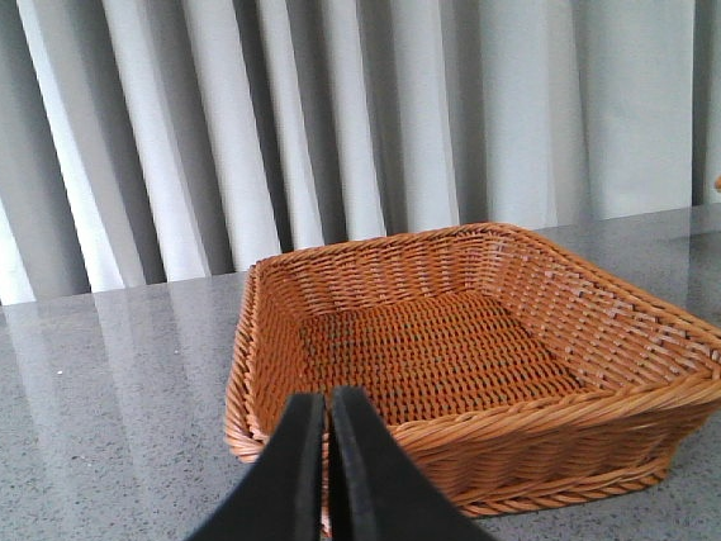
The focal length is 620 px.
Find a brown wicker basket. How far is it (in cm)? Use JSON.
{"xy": [640, 404], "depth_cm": 24.9}
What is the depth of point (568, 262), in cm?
43.6
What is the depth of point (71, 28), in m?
0.674
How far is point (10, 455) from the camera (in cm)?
40.7
